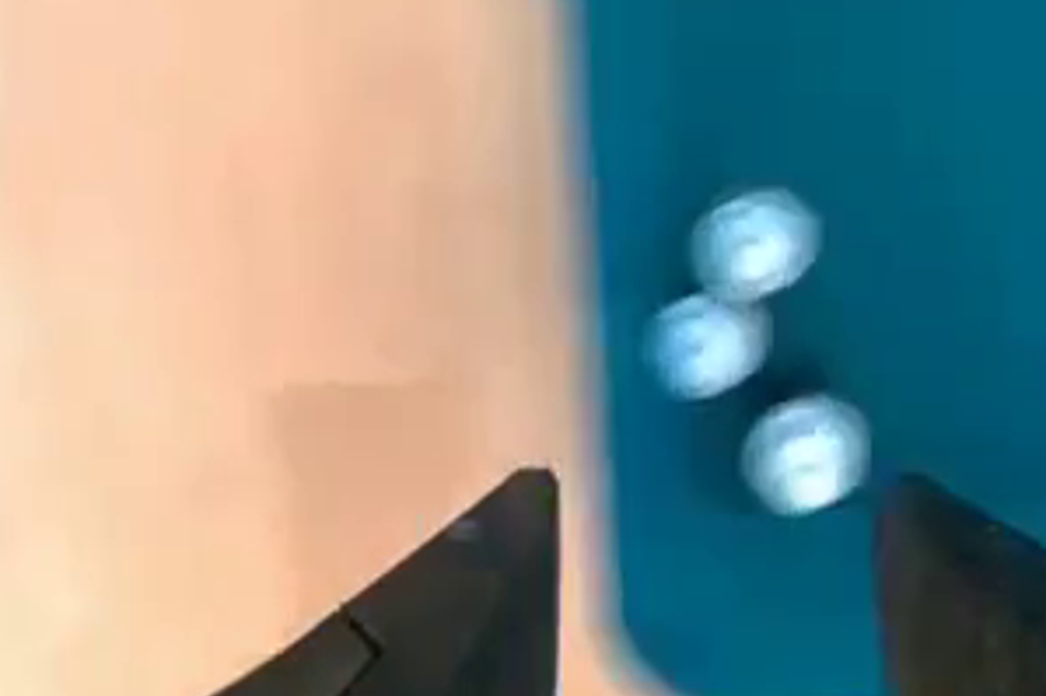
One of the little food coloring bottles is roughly 2.4cm across.
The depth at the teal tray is 21.7cm.
